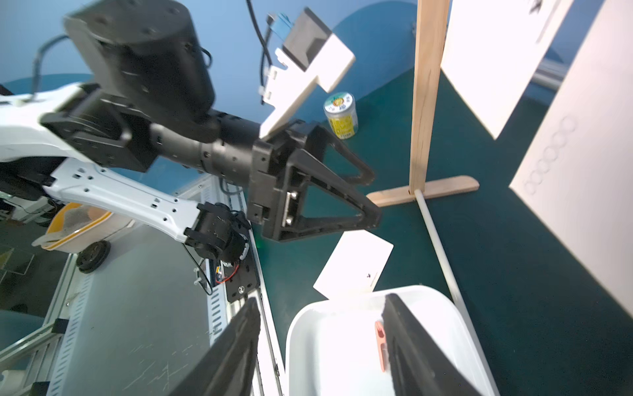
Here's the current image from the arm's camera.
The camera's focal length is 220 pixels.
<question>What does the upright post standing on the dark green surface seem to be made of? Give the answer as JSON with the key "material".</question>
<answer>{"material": "wood"}</answer>
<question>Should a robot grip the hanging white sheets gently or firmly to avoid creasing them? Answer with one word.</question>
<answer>gently</answer>
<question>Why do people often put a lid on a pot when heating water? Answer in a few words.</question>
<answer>so it boils faster</answer>
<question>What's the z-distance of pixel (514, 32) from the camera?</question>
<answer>0.12 metres</answer>
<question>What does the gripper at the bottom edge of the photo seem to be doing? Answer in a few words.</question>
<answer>reaching for a small item</answer>
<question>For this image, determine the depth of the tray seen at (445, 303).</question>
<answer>0.31 metres</answer>
